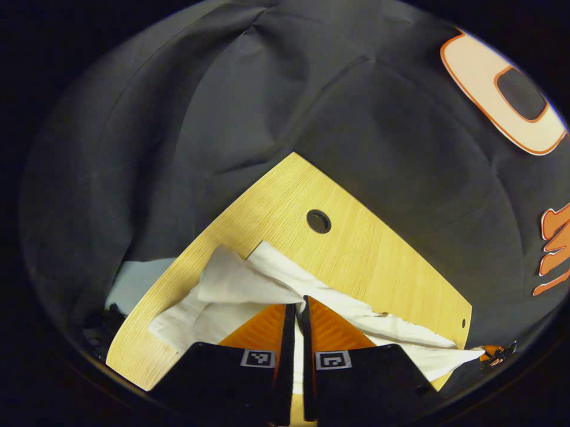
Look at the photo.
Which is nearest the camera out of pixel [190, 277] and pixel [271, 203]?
pixel [190, 277]
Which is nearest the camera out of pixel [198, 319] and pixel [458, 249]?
pixel [198, 319]
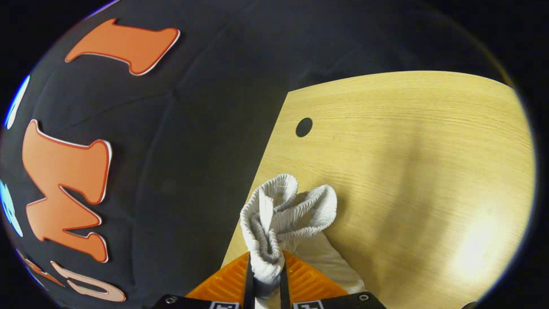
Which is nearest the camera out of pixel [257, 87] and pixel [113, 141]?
pixel [113, 141]
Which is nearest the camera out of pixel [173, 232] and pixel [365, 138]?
pixel [365, 138]
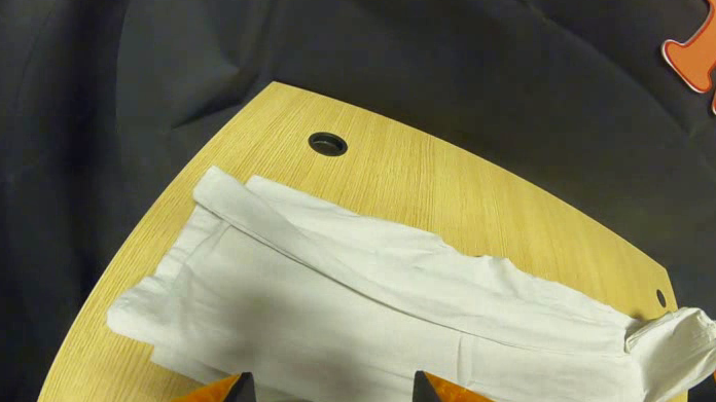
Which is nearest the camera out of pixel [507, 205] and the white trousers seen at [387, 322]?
white trousers seen at [387, 322]
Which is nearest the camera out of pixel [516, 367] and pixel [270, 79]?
pixel [516, 367]
